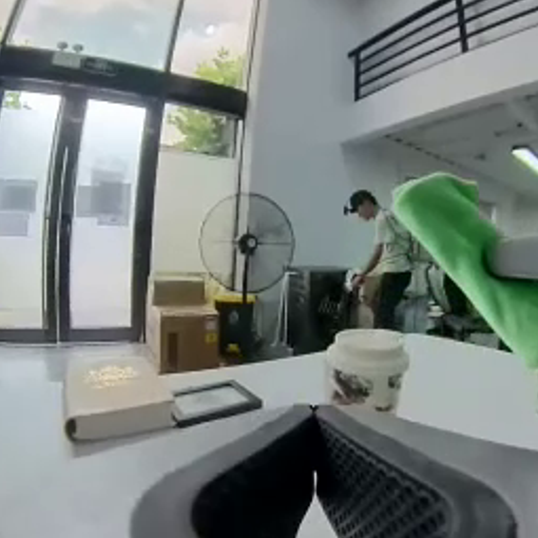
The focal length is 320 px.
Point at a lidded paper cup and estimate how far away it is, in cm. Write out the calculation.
Position in the image: (366, 368)
Edges: (328, 356), (404, 376)
Size in the image = sqrt((404 - 328)**2 + (376 - 356)**2) = 79 px
Real size ~ 8.0 cm
Distance = focal length * real size / size in the image = 320 * 8.0 / 79 = 32.4 cm
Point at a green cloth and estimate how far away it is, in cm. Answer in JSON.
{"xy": [484, 269], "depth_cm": 18.8}
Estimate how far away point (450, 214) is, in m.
0.198
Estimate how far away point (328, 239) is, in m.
3.830
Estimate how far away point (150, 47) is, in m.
2.791
